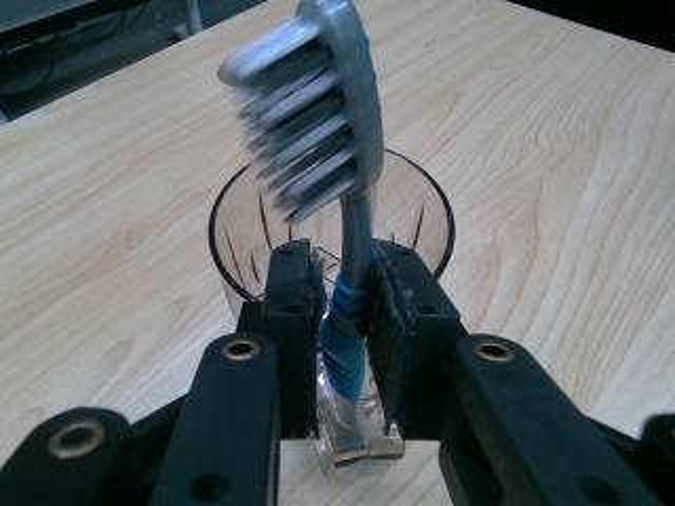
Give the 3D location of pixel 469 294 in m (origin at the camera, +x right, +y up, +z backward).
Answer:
(0.068, -0.022, -0.248)

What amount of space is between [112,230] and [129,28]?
1846mm

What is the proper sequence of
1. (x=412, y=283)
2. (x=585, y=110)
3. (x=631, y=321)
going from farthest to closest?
(x=585, y=110) > (x=631, y=321) > (x=412, y=283)

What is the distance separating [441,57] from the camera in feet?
1.291

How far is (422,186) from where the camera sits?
0.530 feet

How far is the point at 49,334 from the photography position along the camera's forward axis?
0.743 feet

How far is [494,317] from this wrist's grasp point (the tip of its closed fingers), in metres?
0.152

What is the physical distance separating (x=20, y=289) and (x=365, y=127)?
0.252 meters

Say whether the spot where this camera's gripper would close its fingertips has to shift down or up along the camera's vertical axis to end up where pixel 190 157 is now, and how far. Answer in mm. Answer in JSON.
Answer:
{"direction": "up", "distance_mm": 75}

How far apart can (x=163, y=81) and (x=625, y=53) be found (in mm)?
385

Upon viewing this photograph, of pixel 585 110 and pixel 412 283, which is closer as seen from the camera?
pixel 412 283

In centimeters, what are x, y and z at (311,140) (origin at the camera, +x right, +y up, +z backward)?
(-0.4, 1.8, -7.5)

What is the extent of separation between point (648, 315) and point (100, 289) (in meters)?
0.289

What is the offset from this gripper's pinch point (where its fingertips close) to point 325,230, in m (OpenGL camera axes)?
(-0.004, 0.017, -0.084)

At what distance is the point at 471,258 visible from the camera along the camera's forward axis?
26.4 centimetres

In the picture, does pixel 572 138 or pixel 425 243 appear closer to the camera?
pixel 425 243

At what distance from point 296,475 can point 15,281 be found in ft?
0.629

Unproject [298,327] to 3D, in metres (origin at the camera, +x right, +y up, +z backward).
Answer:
(-0.007, -0.013, -0.079)

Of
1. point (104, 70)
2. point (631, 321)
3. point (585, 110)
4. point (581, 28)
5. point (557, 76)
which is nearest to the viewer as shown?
point (631, 321)

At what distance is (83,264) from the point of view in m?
0.254

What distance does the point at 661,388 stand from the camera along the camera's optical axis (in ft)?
0.724

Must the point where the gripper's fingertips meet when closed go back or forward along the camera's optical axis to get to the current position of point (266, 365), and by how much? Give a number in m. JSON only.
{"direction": "back", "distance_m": 0.046}

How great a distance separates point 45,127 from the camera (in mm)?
331

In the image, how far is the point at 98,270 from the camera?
0.827 ft

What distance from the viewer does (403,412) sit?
0.082 meters

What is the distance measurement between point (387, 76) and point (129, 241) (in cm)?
24.0
